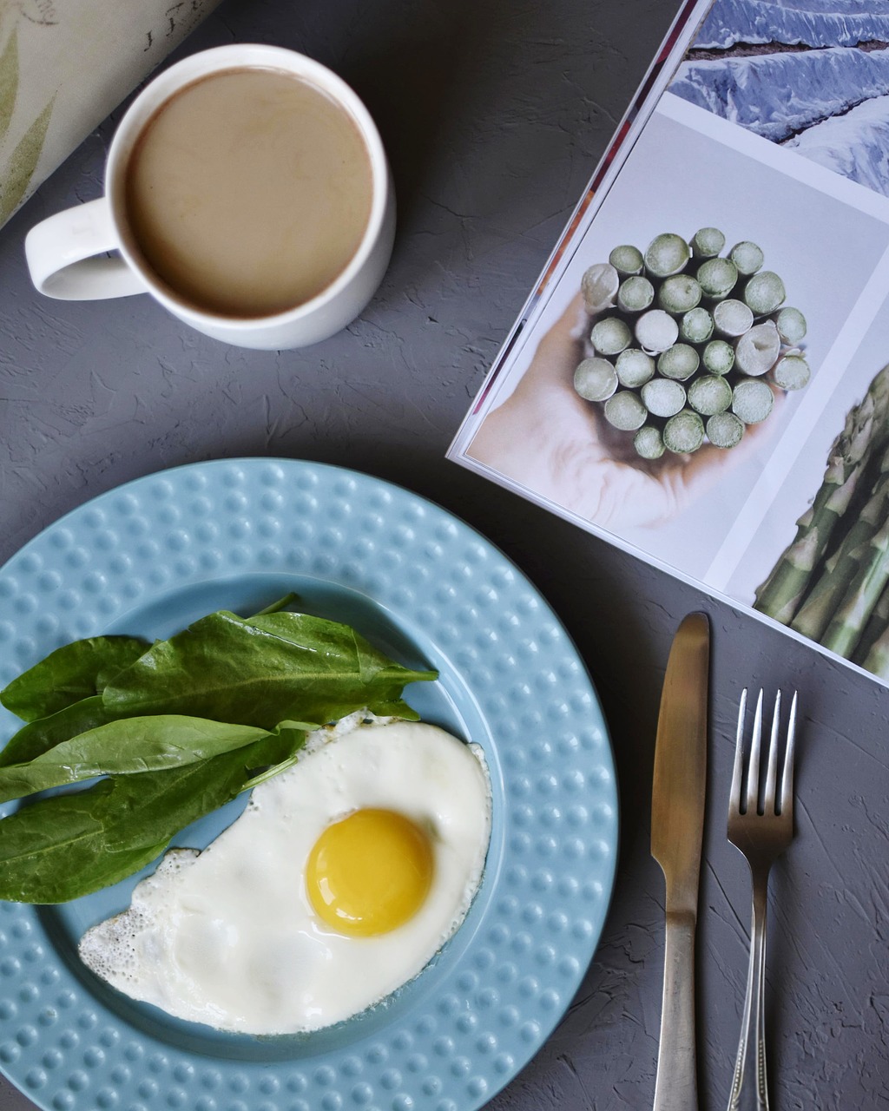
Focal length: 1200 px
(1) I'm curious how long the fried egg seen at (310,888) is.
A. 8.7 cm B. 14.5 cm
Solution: B
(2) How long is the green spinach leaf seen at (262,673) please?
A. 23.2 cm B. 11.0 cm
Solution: B
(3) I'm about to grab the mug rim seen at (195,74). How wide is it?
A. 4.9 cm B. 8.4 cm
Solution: B
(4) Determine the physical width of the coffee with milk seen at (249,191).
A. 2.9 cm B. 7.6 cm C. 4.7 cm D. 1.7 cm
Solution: B
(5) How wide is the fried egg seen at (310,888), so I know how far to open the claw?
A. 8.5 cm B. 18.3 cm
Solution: A
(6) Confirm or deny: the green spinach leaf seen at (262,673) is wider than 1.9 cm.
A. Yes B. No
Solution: A
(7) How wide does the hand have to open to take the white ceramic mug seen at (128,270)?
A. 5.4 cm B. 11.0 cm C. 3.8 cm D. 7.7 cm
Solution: B
